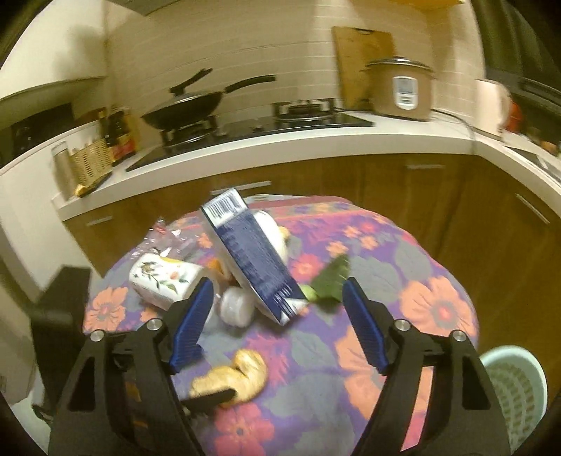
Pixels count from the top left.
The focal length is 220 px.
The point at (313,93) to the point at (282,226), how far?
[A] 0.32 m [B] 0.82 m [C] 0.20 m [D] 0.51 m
B

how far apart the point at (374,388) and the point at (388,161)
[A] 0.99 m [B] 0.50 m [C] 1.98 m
B

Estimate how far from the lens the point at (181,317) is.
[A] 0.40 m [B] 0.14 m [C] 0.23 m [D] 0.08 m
D

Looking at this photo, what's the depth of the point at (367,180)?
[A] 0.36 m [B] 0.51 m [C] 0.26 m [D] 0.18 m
B

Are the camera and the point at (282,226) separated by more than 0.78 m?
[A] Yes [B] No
B

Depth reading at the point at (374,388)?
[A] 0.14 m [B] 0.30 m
A

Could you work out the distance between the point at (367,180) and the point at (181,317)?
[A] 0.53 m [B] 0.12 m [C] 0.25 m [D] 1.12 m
A

